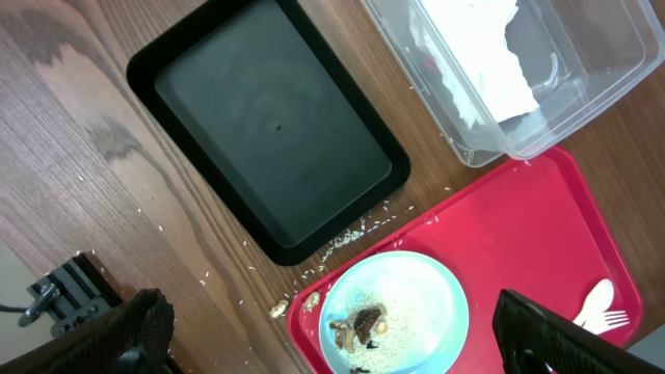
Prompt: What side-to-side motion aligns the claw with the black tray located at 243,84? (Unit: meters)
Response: Left 0.104 meters

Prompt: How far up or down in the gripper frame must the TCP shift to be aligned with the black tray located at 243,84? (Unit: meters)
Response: Up 0.008 meters

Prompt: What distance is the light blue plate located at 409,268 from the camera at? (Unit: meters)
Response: 0.420 meters

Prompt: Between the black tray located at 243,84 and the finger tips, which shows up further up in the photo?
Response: The black tray located at 243,84

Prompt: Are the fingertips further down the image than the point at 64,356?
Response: No

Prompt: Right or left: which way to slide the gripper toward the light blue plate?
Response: Right

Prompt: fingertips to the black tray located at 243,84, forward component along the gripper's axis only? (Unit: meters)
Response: 0.330 meters

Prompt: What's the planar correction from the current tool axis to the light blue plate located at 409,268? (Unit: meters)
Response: Right 0.095 meters and down 0.203 meters

